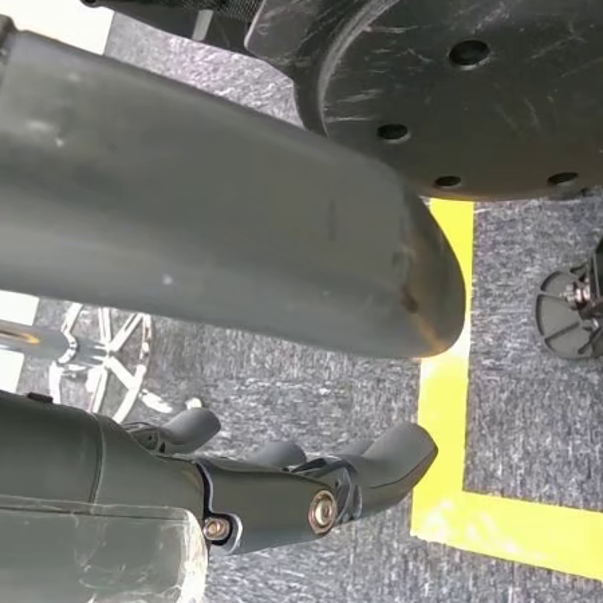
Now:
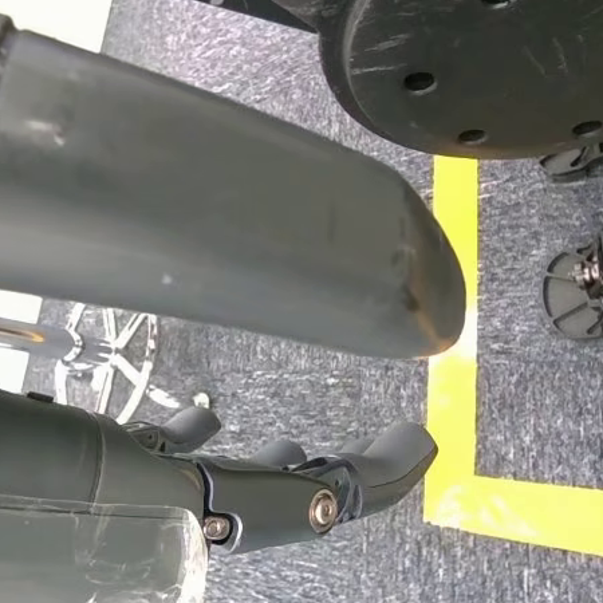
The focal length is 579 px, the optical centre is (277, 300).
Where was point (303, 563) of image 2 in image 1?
[290, 572]
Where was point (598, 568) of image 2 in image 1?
[582, 589]
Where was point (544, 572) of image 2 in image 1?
[529, 591]
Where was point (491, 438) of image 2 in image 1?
[479, 454]
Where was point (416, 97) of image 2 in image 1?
[390, 145]
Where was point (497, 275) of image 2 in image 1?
[491, 291]
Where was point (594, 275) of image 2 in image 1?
[585, 296]
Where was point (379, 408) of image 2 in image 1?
[370, 419]
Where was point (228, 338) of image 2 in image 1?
[222, 343]
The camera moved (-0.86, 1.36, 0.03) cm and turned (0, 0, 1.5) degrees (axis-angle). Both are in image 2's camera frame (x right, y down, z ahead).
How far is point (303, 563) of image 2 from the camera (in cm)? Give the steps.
In image 1: (290, 572)
Lens distortion: small
Corrected for the turn = (290, 572) rotated by (0, 0, -1.5) degrees = (297, 572)
Parallax in y = 572 − 563 = 9 px, too small to triangulate
Depth by eye ≈ 81.1 cm
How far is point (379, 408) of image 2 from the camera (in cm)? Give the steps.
In image 1: (370, 419)
Lens distortion: small
Corrected for the turn = (370, 419) rotated by (0, 0, -1.5) degrees = (373, 417)
Parallax in y = 417 − 408 = 9 px, too small to triangulate
Depth by eye ≈ 78.9 cm
